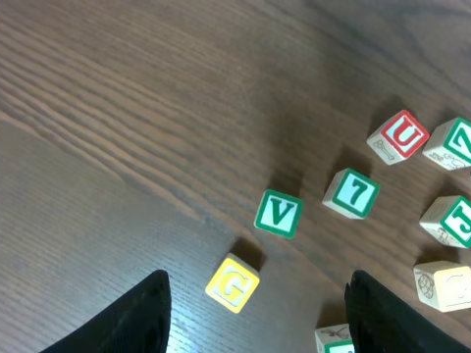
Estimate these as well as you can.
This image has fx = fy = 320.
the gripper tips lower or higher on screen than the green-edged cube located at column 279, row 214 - lower
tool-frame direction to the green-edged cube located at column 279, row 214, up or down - down
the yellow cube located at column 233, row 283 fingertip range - 5.7 inches
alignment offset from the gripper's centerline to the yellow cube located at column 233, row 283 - 0.6 inches left, 3.9 inches down
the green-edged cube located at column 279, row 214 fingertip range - 5.7 inches
